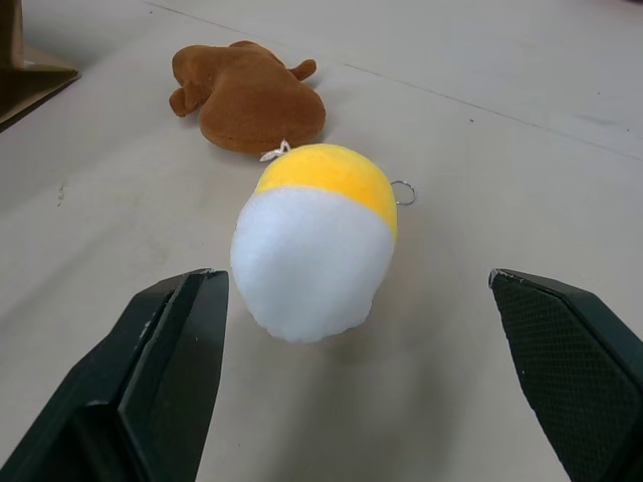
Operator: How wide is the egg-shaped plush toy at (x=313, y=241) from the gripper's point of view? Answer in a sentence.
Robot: Width-wise, the egg-shaped plush toy at (x=313, y=241) comes in at 5.7 cm.
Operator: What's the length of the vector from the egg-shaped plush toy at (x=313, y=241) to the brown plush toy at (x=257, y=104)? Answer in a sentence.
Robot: A string stretched from the egg-shaped plush toy at (x=313, y=241) to the brown plush toy at (x=257, y=104) would measure 10.7 cm.
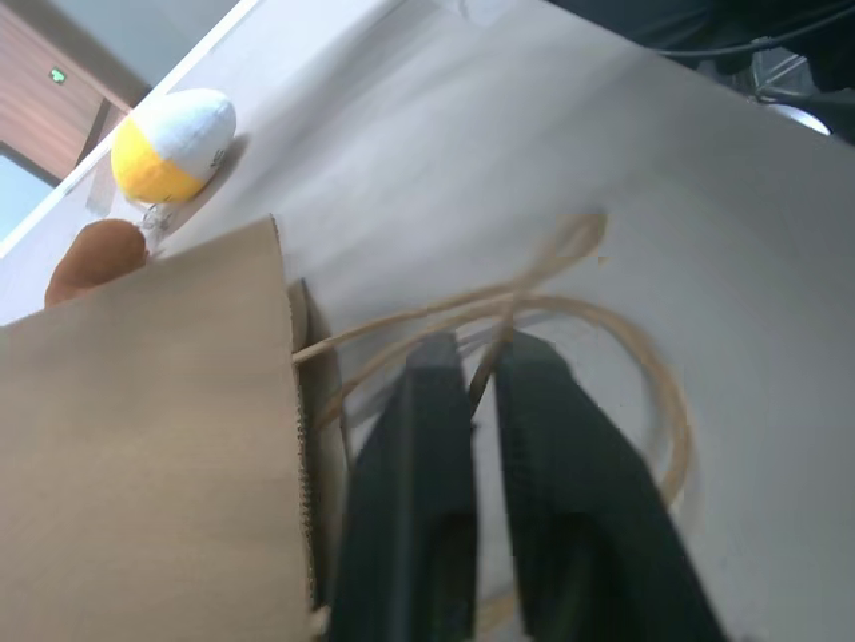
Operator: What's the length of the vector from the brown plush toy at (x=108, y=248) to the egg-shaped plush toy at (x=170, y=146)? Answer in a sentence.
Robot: A string stretched from the brown plush toy at (x=108, y=248) to the egg-shaped plush toy at (x=170, y=146) would measure 7.4 cm.
